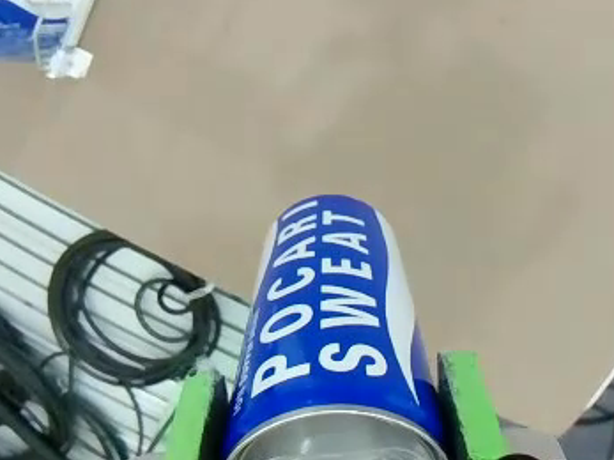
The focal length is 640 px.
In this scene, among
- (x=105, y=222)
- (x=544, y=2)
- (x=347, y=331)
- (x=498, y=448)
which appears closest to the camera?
(x=498, y=448)

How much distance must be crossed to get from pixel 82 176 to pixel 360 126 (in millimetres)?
207

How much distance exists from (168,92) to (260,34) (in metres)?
0.076

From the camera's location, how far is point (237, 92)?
430 mm

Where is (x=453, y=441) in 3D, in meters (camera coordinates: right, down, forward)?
(0.028, 0.042, 0.119)

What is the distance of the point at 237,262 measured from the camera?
1.536 ft

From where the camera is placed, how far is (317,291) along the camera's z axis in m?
0.155

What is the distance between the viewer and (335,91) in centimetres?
42.4

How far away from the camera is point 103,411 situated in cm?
69.0

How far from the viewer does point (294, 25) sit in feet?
1.353

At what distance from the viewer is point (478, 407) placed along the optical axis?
0.118 metres

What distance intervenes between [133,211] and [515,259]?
0.281 m

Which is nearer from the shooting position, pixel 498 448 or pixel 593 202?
pixel 498 448

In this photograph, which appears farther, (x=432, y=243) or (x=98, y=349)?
(x=98, y=349)

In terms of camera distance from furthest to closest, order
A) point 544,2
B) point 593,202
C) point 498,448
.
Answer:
point 593,202 → point 544,2 → point 498,448

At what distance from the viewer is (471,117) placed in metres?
0.421

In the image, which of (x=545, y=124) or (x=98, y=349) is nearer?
(x=545, y=124)

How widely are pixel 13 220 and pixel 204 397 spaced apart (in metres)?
0.586

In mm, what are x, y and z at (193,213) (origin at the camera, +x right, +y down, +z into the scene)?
(-82, -12, 459)

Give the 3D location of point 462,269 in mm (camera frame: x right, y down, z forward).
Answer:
(112, 29, 455)

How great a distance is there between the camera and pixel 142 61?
16.85 inches

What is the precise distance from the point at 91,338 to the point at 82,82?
32.1cm

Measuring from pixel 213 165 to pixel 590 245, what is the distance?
0.279m
